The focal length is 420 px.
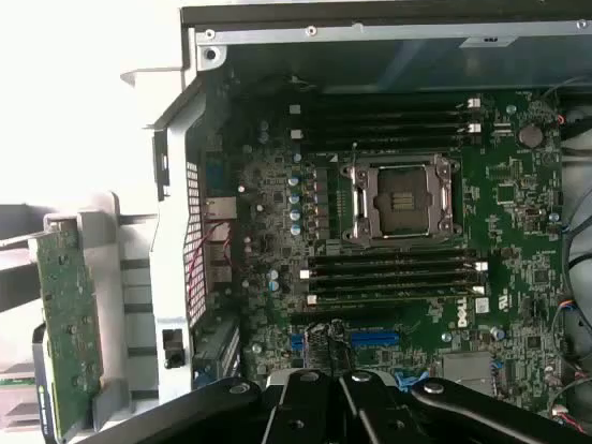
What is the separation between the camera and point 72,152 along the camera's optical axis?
14.78 inches

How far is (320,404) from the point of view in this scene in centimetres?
9.3

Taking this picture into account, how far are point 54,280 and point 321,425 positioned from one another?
0.928 ft

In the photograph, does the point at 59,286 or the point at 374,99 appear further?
the point at 374,99

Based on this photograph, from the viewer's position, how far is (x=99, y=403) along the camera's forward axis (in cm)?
34.6

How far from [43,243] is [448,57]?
303 mm

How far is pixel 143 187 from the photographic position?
37.6cm

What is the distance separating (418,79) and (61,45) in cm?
30.7

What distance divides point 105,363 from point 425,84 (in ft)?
1.188

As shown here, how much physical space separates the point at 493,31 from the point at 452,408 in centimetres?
19.0

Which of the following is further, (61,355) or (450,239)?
(450,239)

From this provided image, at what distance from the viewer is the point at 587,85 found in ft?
1.116

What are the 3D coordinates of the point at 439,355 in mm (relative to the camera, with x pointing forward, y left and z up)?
(364, -125, -116)

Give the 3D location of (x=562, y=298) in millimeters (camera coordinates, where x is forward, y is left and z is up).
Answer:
(362, -234, -67)

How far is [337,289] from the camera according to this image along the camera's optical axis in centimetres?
35.5

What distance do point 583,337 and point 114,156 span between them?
1.482 ft

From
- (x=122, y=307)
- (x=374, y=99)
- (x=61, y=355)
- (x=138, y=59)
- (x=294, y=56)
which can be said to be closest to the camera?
(x=138, y=59)

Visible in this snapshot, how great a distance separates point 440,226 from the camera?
35.3 centimetres

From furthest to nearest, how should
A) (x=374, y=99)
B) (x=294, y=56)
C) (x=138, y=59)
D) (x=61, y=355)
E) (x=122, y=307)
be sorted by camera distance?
(x=122, y=307) > (x=374, y=99) > (x=61, y=355) > (x=294, y=56) > (x=138, y=59)

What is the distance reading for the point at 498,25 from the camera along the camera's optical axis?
20.5 cm

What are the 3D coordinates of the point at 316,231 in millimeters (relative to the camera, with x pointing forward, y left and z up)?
(357, -18, -8)

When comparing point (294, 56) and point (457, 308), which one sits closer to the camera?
point (294, 56)

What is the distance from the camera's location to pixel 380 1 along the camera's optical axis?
209 mm
